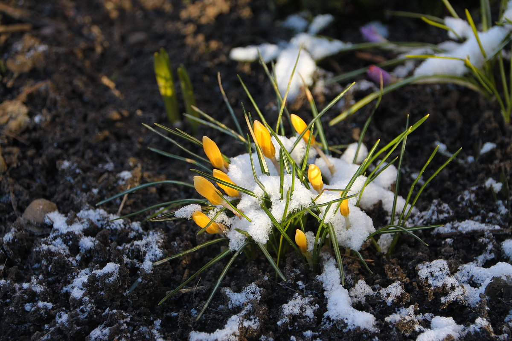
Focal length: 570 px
the plant sprout located at <289, 191> longest visible dimension - 22 centimeters
the small stone located at <39, 210> to the cluster of flower buds located at <218, 174> straight line - 16 centimeters
camera depth of the plant sprout located at <289, 191> - 37 centimeters
